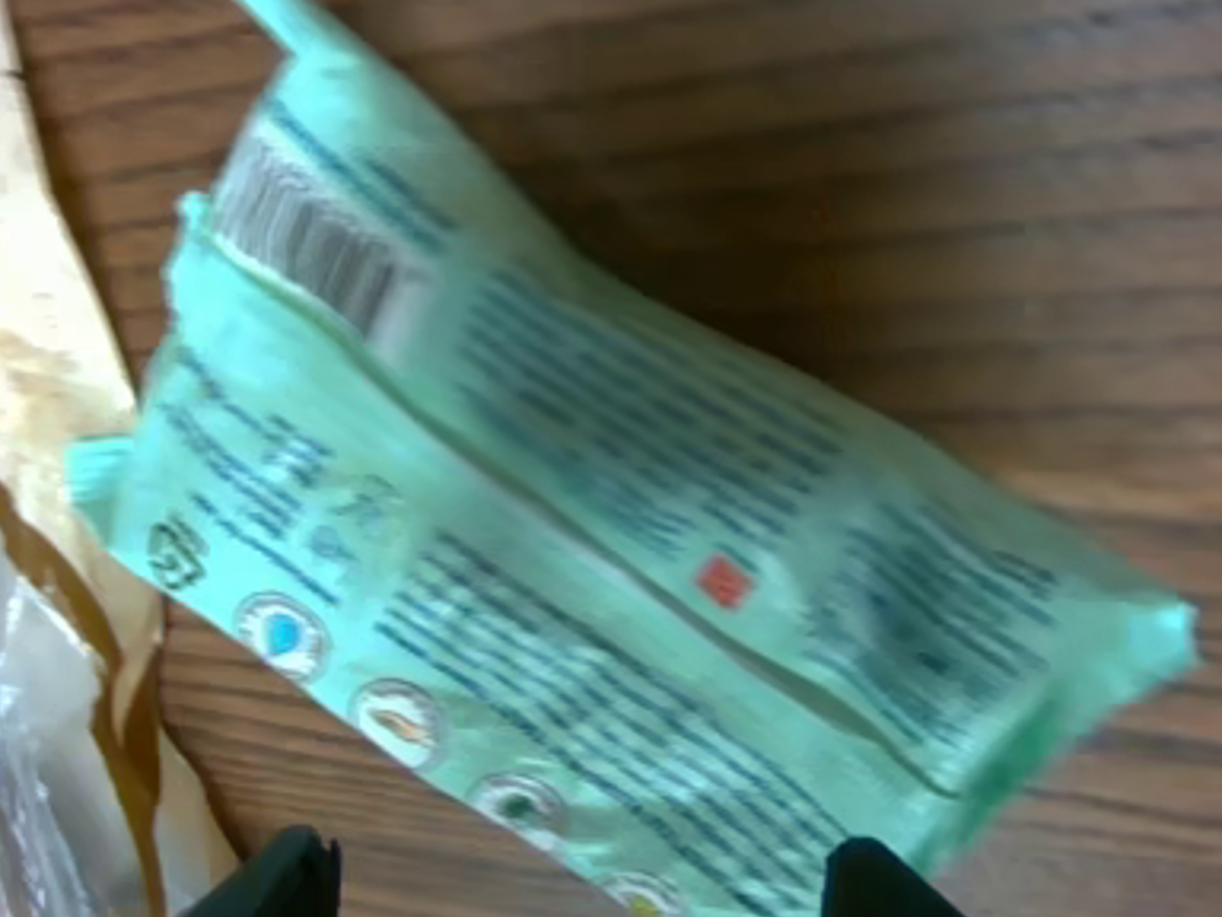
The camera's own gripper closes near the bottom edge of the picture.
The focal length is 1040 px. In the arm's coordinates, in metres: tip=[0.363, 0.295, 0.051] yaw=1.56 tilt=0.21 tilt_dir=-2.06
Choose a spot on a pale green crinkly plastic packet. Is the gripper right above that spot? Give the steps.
Pale green crinkly plastic packet: pixel (641, 587)
Spot straight below the gripper: (654, 727)
Gap right in the image ≈ -0.002 m
Gap up in the image ≈ 0.017 m
Image right, in the arm's axes = (cos(yaw), sin(yaw)) = (cos(1.56), sin(1.56)) = (0.011, 1.000)
Image up, in the arm's axes = (-sin(yaw), cos(yaw)) = (-1.000, 0.011)
Move = gap right × image right + gap up × image up = -0.002 × (0.011, 1.000) + 0.017 × (-1.000, 0.011) = (-0.017, -0.002) m
New position = tip + move = (0.363, 0.295) + (-0.017, -0.002) = (0.346, 0.293) m
Distance to move = √((-0.017)² + (-0.002)²) = 0.017 m
Lined up (within 0.02 m)? 0.017 < 0.02, so yes
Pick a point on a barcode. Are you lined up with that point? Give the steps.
Barcode: pixel (281, 221)
Spot straight below the gripper: (654, 727)
Gap right in the image ≈ -0.045 m
Gap up in the image ≈ 0.057 m
Image right, in the arm's axes = (cos(yaw), sin(yaw)) = (cos(1.56), sin(1.56)) = (0.011, 1.000)
Image up, in the arm's axes = (-sin(yaw), cos(yaw)) = (-1.000, 0.011)
Move = gap right × image right + gap up × image up = -0.045 × (0.011, 1.000) + 0.057 × (-1.000, 0.011) = (-0.057, -0.044) m
New position = tip + move = (0.363, 0.295) + (-0.057, -0.044) = (0.306, 0.251) m
Distance to move = √((-0.057)² + (-0.044)²) = 0.072 m
Lined up (within 0.02 m)? 0.072 ≥ 0.02, so no
